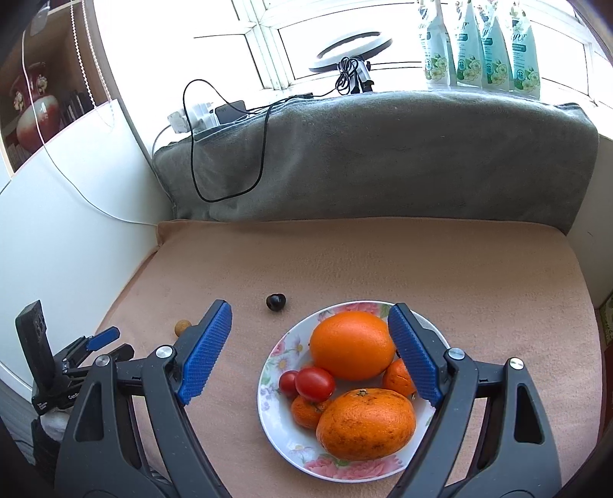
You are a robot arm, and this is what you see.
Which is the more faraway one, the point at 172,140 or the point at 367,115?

the point at 172,140

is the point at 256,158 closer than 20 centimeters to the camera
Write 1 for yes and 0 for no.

0

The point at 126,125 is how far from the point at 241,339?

about 53.4 centimeters

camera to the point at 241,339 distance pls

about 27.6 centimeters

